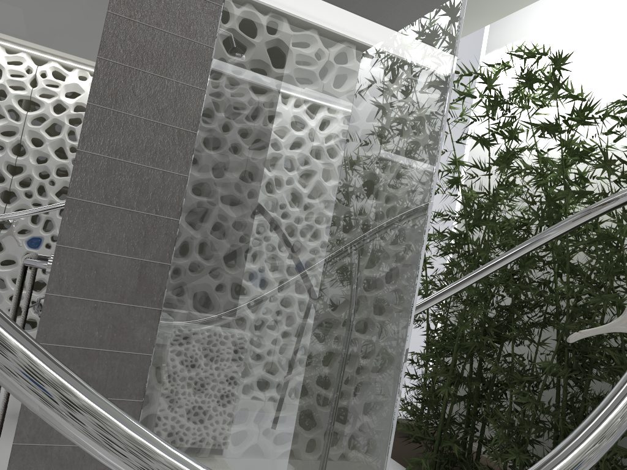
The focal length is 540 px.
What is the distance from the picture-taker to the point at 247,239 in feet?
5.56

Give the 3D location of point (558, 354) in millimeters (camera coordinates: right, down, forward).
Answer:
(1909, 932, 4226)

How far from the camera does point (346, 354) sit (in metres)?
1.84

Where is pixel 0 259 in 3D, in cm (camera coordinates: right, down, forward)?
(-317, 24, 549)

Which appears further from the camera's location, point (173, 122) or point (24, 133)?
point (24, 133)

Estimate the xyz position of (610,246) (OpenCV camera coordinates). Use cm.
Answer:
(207, 8, 379)

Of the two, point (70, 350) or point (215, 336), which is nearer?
point (70, 350)

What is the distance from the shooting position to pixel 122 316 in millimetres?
1541

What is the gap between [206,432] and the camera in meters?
1.65

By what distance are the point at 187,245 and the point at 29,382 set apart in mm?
1018

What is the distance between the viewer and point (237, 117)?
1678mm

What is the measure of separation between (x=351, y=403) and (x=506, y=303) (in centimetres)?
405

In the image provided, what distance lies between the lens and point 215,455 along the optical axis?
1.66 metres

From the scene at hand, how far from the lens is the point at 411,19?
194 centimetres

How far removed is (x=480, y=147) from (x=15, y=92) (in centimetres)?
506

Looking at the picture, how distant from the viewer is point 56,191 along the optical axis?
18.8 feet

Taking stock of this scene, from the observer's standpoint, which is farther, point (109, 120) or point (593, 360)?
point (593, 360)

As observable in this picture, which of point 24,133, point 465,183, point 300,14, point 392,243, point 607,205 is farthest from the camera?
point 465,183

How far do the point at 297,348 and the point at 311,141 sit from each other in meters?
0.68

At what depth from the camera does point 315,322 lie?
1.79 m

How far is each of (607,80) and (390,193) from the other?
4029 mm

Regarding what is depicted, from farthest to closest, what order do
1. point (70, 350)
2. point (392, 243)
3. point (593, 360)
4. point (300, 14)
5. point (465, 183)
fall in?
point (465, 183)
point (593, 360)
point (392, 243)
point (300, 14)
point (70, 350)

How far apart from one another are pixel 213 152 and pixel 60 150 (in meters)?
5.49
